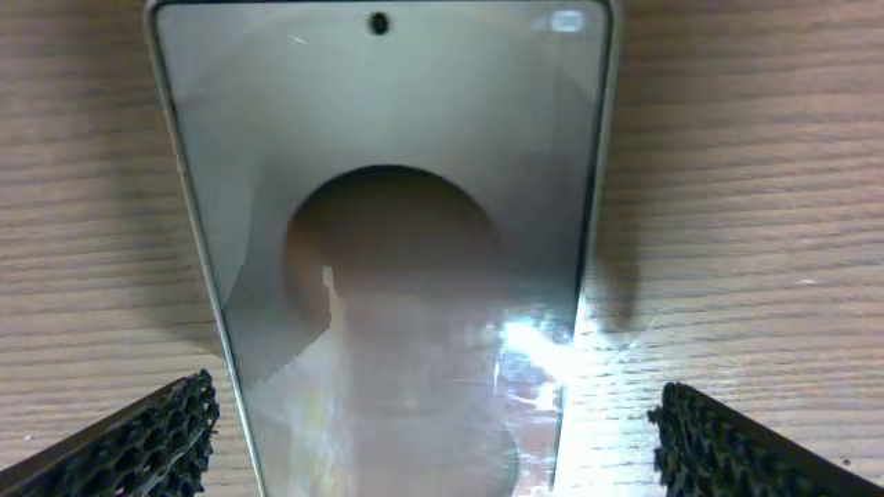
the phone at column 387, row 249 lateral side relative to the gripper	left
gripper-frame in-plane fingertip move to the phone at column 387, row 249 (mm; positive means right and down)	[-11, -30]
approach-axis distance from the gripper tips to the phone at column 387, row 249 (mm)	15
